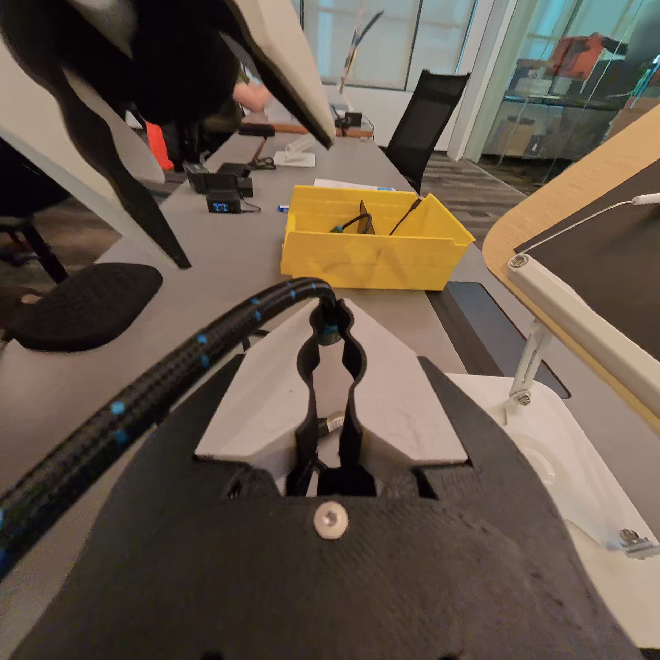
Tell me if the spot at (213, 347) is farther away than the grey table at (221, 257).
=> Nope.
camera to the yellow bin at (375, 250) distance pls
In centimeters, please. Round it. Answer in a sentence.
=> The yellow bin at (375, 250) appears at a camera distance of 42 centimeters.
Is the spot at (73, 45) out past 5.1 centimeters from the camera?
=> Yep.
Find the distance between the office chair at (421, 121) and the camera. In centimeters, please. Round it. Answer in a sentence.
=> The office chair at (421, 121) sits 141 centimeters from the camera.
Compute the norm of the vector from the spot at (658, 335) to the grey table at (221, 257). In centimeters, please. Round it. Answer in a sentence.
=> A string stretched from the spot at (658, 335) to the grey table at (221, 257) would measure 55 centimeters.
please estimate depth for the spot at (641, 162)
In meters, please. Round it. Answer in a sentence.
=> From where the picture was taken, the spot at (641, 162) is about 0.20 meters away.
